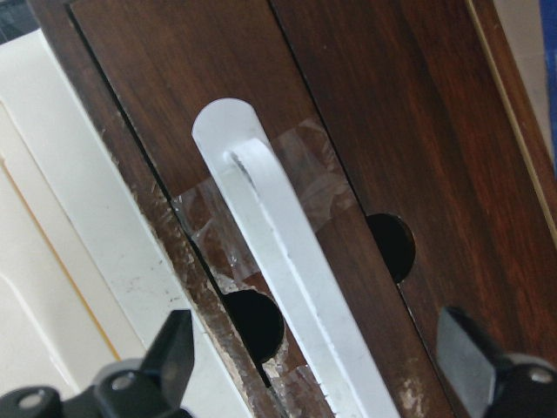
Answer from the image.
The handle at column 250, row 178 closer than 9 cm to the fingertips? Reply YES or NO.
Answer: YES
